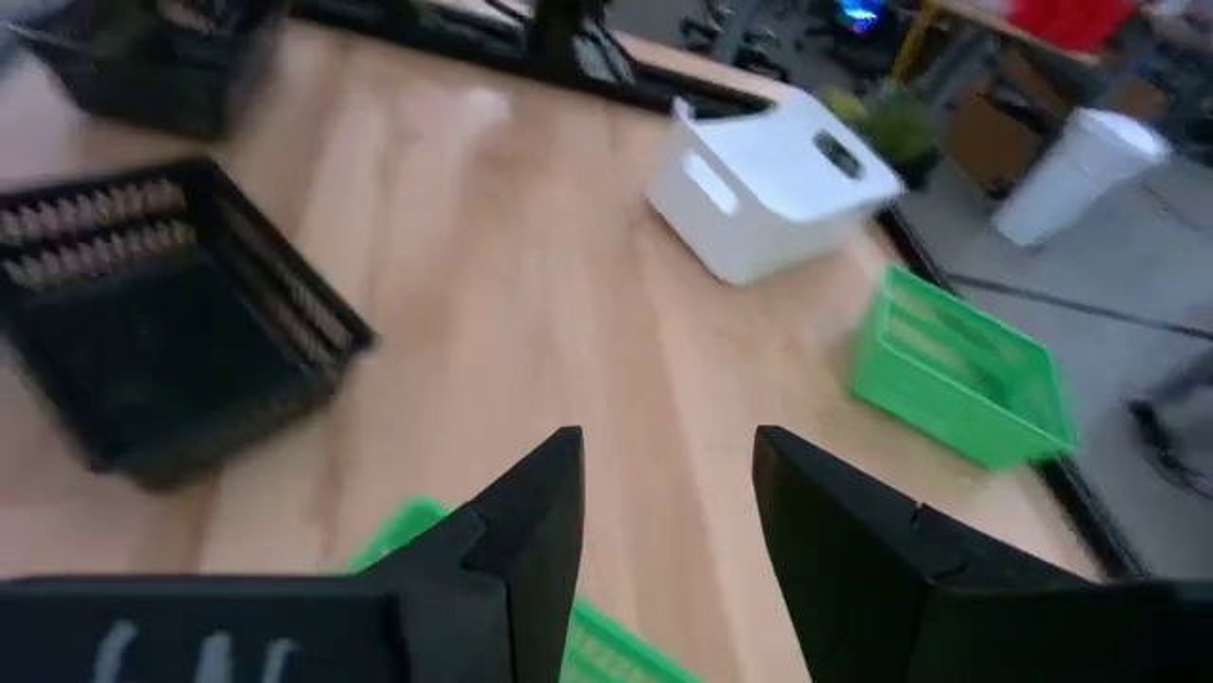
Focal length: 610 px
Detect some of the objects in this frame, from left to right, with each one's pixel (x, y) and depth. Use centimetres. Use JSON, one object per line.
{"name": "black plastic basket", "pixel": [122, 59], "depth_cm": 34.5}
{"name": "black plastic basket", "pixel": [169, 327], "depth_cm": 30.1}
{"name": "white plastic bin", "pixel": [753, 198], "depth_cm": 42.6}
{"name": "green plant", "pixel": [897, 126], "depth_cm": 58.5}
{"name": "green plastic basket", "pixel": [965, 378], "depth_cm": 50.1}
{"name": "white trash can", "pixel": [1096, 150], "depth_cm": 254.0}

